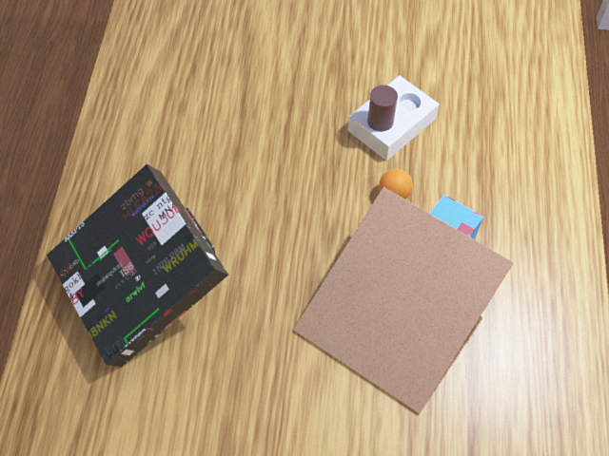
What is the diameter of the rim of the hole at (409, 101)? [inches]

Around 1.2 in.

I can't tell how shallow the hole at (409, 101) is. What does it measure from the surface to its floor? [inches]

Around 0.5 in.

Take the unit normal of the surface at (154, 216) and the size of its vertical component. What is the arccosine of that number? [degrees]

Around 28°.

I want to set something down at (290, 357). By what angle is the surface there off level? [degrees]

Around 0°.

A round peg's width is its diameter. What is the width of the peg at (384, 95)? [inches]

Around 1.4 in.

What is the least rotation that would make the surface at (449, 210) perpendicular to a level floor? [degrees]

Around 90°.

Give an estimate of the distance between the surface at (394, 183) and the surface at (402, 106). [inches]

Around 5.6 in.

